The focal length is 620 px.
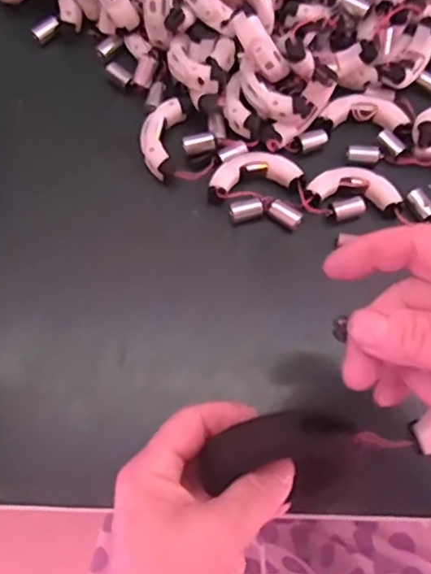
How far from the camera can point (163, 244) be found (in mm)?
427

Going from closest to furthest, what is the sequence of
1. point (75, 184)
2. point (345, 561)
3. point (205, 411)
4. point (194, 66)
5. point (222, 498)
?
point (222, 498) → point (205, 411) → point (194, 66) → point (75, 184) → point (345, 561)

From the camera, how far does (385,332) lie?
0.235 metres

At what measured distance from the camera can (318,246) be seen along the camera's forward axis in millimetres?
392

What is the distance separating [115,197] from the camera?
0.421 metres

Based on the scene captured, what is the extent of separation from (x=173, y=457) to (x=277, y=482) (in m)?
0.046

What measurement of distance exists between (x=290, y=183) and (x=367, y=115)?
7.3cm

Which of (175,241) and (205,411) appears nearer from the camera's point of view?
(205,411)

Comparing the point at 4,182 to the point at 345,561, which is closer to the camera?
the point at 4,182

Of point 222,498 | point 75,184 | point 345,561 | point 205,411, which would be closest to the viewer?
point 222,498

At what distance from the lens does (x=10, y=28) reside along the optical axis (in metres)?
0.424

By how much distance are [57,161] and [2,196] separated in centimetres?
4.3

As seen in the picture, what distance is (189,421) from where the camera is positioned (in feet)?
0.896

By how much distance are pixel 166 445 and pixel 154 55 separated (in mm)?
254

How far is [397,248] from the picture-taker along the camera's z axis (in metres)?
0.251

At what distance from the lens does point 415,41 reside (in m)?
0.404

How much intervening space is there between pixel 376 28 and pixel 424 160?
92mm

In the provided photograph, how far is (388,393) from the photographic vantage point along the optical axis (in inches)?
10.34

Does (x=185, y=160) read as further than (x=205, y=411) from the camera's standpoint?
Yes

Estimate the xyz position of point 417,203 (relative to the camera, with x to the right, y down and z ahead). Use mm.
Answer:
(123, -51, 378)

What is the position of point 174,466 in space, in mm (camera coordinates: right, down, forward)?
(-17, 76, 262)

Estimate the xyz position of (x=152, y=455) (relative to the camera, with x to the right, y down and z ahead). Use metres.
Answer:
(-0.027, 0.071, 0.261)

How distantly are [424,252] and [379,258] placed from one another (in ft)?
0.062
